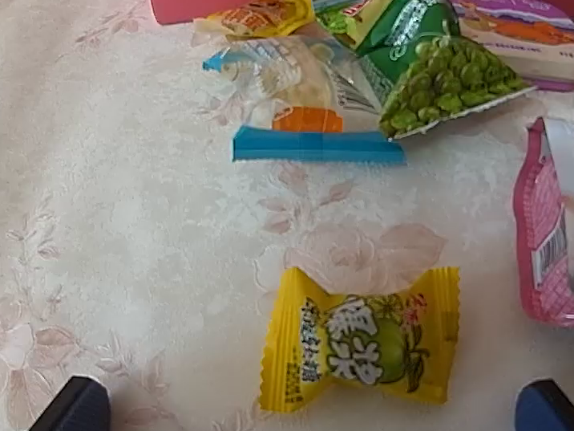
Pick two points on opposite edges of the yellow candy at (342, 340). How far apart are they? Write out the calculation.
Physical size ≈ 4.6 cm
Edge pixels: (265, 341), (458, 339)
Size in the image = √((458 − 265)² + (341 − 339)²) = 193 px
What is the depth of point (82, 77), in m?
0.174
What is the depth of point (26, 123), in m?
0.162
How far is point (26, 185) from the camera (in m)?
0.148
